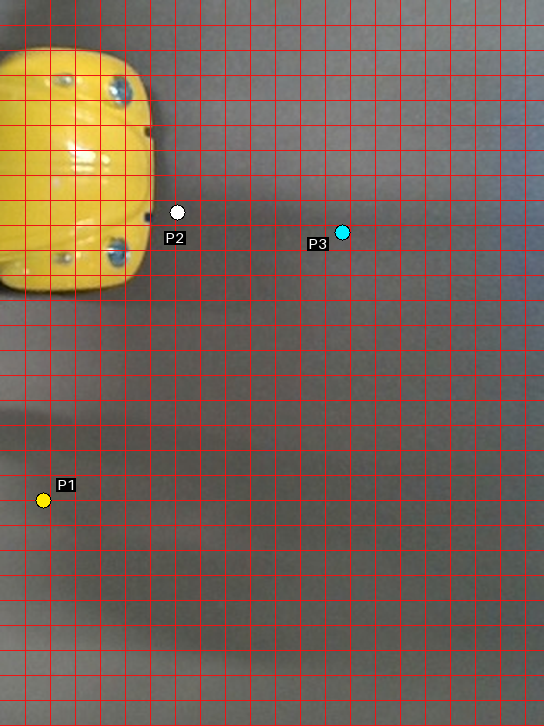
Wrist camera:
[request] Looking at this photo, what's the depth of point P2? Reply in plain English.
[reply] Along the camera's viewing axis, point P2 is 150mm out.
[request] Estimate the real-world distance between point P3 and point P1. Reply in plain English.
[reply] The vector from point P3 to point P1 has a length of 90mm.
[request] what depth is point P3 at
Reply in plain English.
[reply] Seen from the camera, point P3 lies at a depth of 151mm.
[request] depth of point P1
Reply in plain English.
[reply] Relative to the camera, point P1 sits at a depth of 163mm.
